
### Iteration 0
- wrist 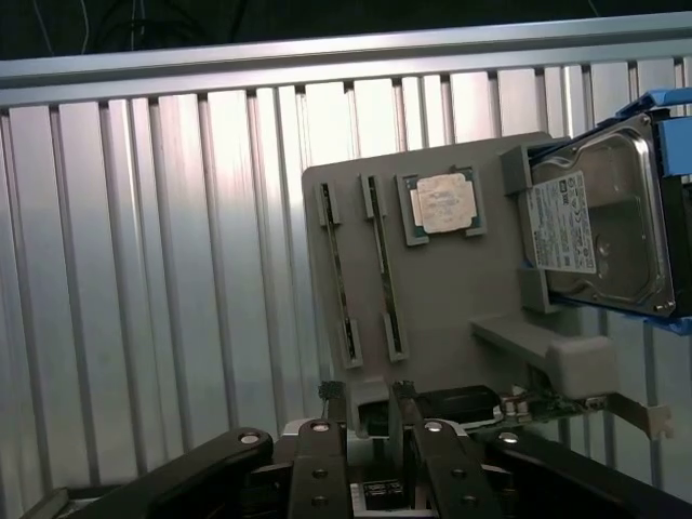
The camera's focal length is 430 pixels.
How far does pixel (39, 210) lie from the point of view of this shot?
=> about 0.344 meters
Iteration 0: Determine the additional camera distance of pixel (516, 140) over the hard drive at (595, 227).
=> about 0.101 meters

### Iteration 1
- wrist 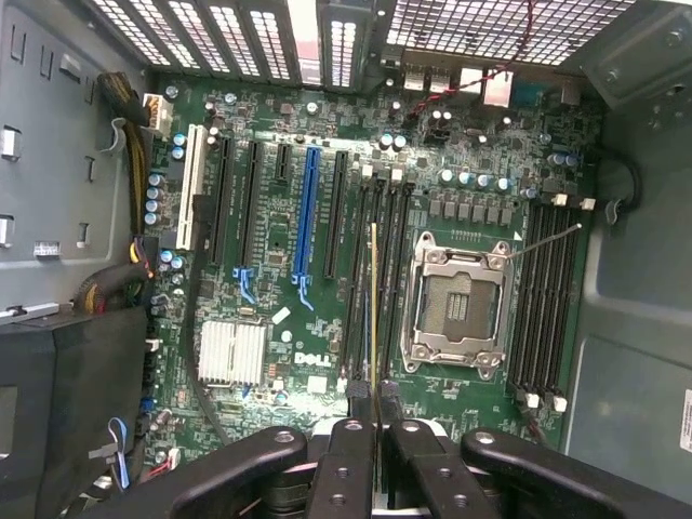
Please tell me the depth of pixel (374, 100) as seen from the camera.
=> about 0.305 meters
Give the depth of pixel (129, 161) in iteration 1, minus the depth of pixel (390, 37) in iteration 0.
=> -0.062 meters
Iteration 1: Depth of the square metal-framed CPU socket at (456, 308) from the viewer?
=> about 0.308 meters
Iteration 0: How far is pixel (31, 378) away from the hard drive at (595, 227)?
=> about 0.431 meters
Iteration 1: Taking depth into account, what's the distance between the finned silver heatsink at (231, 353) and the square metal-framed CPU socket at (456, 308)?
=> about 0.164 meters
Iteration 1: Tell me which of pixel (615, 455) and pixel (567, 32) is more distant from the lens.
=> pixel (615, 455)
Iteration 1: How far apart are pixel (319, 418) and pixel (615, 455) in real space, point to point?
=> about 0.194 meters
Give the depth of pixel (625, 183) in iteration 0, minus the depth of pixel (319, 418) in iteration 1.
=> -0.094 meters
